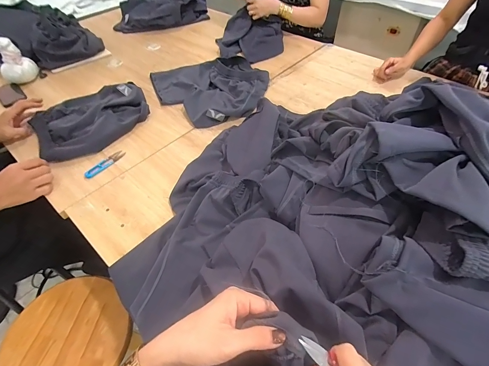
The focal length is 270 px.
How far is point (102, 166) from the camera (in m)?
0.755
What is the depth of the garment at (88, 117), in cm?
88.0
